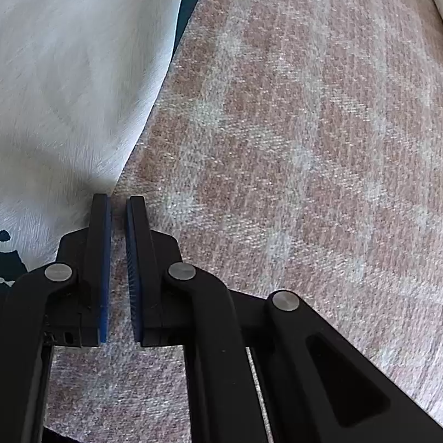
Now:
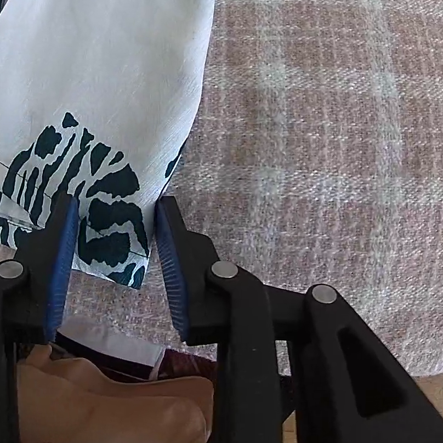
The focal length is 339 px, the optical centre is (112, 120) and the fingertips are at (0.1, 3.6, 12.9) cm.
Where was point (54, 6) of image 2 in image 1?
out of view
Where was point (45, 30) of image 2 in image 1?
out of view
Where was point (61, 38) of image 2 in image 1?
out of view
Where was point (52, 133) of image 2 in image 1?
out of view
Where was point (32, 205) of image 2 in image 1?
out of view
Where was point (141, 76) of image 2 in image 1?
[47, 155]
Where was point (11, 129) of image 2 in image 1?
out of view
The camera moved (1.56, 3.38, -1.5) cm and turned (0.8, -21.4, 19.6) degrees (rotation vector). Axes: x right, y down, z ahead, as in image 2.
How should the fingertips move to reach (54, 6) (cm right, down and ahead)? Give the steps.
Same point in image 1: out of view, so can't triangulate
Estimated depth ≈ 17.5 cm
Right of the camera ≈ -3.2 cm
Down from the camera ≈ -6.2 cm
From the fingertips = (right, down, depth) - fingertips = (-3.2, -6.2, 17.5) - (0.1, 3.6, 12.9) = (-3.3, -9.8, 4.6) cm
Between the fingers? no
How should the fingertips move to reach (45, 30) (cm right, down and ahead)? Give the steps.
Same point in image 1: out of view, so can't triangulate
Estimated depth ≈ 17.3 cm
Right of the camera = (x - centre x) · depth / focal length = (45 - 112) · 17.3 / 339 = -3.4 cm
Down from the camera = (y - centre y) · depth / focal length = (30 - 120) · 17.3 / 339 = -4.6 cm
From the fingertips = (right, down, depth) - fingertips = (-3.4, -4.6, 17.3) - (0.1, 3.6, 12.9) = (-3.5, -8.2, 4.4) cm
Between the fingers? no
